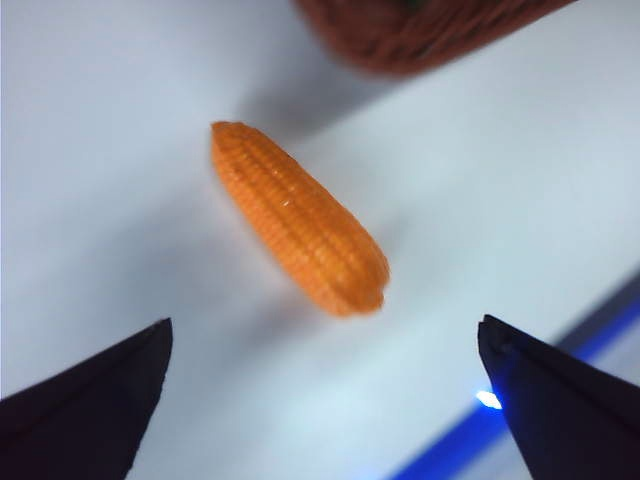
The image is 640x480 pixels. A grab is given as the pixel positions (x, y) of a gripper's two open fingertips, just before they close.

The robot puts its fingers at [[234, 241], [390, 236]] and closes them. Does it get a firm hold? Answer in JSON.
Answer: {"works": true}

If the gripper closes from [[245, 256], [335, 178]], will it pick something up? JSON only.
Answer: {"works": true}

